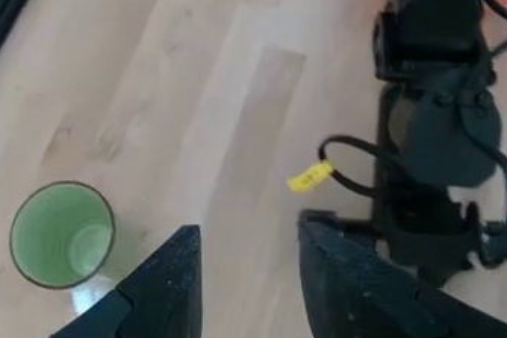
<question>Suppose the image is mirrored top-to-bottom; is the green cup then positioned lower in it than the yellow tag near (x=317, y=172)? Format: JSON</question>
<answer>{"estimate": "no"}</answer>
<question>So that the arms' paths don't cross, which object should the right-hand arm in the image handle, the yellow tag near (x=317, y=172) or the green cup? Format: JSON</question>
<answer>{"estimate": "the yellow tag"}</answer>
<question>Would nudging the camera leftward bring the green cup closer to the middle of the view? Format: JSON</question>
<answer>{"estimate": "yes"}</answer>
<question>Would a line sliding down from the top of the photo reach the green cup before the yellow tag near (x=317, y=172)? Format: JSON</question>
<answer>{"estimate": "no"}</answer>
